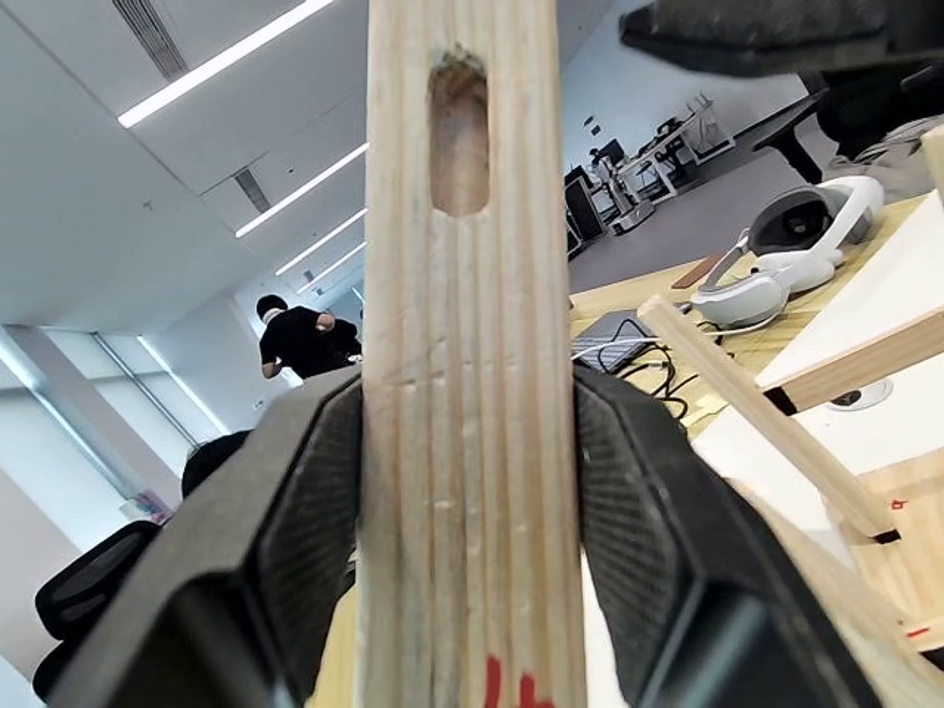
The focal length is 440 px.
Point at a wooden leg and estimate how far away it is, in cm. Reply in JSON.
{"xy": [469, 553], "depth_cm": 7.6}
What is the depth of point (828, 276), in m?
0.651
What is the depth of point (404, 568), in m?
0.076
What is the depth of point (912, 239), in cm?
58.6
